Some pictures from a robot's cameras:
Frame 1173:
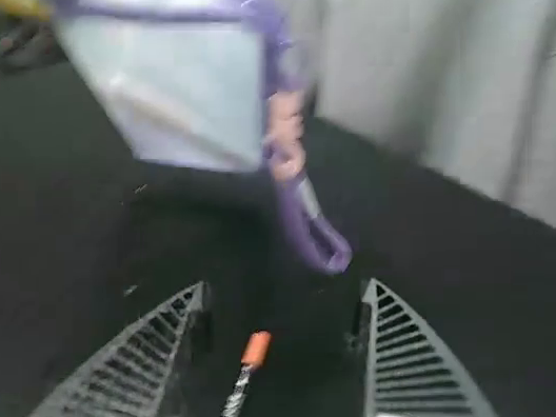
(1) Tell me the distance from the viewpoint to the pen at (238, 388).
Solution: approximately 290 mm
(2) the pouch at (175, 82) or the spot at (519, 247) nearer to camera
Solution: the pouch at (175, 82)
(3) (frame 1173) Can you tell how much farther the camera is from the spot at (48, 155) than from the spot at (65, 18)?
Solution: approximately 159 mm
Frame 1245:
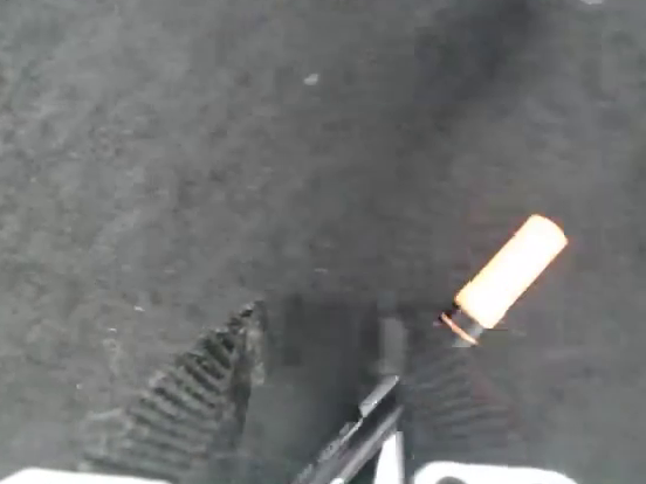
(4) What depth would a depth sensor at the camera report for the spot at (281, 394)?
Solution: approximately 133 mm
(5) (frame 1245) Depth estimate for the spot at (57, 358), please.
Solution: approximately 132 mm
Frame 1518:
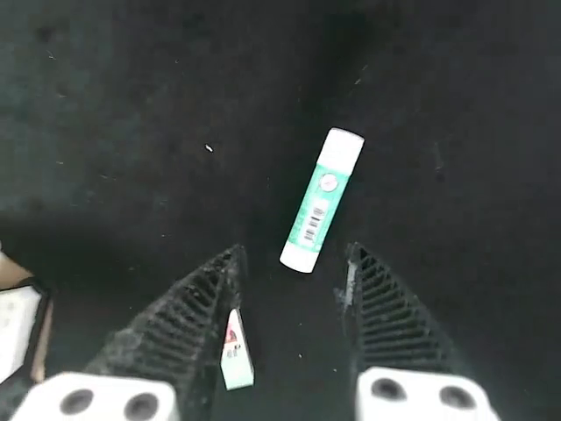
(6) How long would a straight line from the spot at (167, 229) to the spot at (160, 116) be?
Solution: approximately 67 mm
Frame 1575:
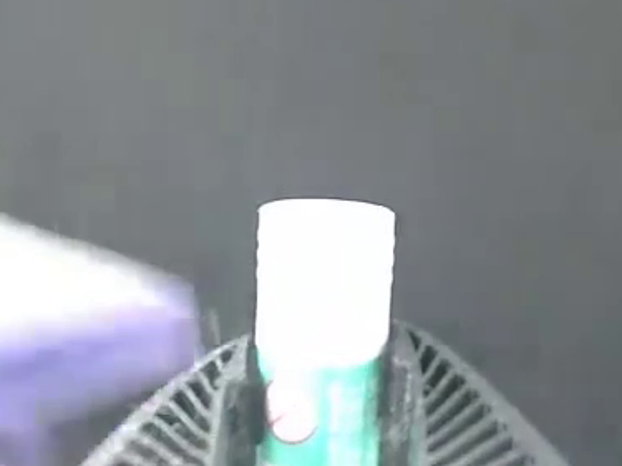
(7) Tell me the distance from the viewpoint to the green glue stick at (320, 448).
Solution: approximately 122 mm
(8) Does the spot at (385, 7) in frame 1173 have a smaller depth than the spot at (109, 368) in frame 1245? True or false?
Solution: false
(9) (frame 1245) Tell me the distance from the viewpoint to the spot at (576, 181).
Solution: approximately 120 mm
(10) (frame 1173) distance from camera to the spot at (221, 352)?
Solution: approximately 305 mm
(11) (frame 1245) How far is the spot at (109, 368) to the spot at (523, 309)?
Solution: approximately 103 mm
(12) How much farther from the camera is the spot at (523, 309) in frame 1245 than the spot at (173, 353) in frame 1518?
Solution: 37 mm
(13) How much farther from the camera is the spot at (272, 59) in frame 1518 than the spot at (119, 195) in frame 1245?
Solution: 106 mm
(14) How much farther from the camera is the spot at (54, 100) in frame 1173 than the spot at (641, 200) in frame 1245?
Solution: 381 mm
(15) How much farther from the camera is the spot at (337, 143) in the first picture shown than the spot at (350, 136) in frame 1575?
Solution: 163 mm
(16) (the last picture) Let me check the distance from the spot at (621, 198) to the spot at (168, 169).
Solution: approximately 184 mm
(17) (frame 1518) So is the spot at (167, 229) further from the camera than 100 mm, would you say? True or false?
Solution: true
